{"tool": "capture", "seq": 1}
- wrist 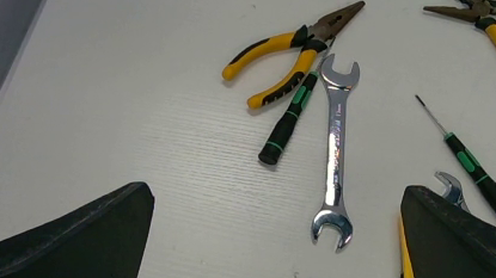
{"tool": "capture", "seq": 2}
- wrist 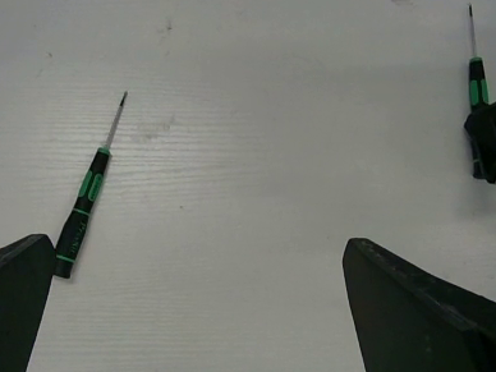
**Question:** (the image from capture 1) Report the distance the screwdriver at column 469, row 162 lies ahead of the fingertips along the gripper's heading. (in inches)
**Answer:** 6.5

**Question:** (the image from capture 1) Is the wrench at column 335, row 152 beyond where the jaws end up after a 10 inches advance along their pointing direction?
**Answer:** no

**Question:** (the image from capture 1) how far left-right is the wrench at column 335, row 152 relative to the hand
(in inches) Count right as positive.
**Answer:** 1.6

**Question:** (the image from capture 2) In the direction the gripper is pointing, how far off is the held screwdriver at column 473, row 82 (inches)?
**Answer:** 9.3

